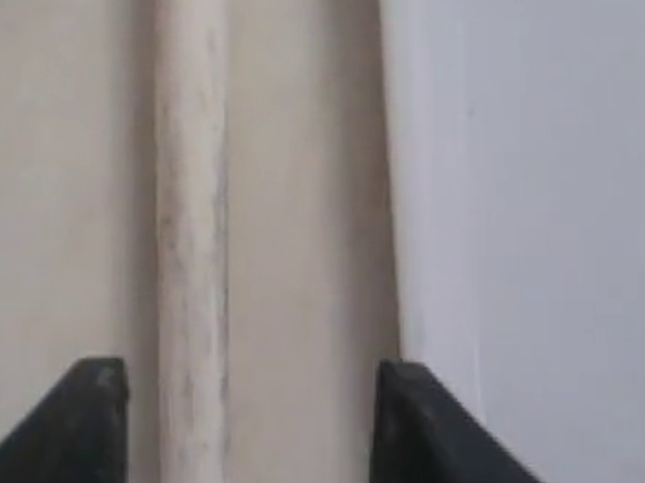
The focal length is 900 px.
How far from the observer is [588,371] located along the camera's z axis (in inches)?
8.17

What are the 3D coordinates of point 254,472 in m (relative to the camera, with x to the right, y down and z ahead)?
(-0.015, 0.051, 0.202)

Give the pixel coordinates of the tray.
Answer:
[588, 155]

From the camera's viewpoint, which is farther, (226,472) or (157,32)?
(226,472)

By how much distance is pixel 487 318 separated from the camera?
0.202 m

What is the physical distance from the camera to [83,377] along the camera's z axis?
10.6cm

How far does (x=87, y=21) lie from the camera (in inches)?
6.98

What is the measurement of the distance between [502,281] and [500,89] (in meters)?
0.042

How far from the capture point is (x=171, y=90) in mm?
181

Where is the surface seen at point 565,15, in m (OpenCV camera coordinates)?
(0.050, -0.047, 0.192)

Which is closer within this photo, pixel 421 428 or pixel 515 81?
pixel 421 428

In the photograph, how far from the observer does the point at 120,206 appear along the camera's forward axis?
0.186 metres

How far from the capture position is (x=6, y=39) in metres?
0.175

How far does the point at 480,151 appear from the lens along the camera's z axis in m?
0.194

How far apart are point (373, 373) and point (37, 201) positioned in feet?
0.267

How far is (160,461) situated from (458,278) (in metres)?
0.076

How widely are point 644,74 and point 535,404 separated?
75mm
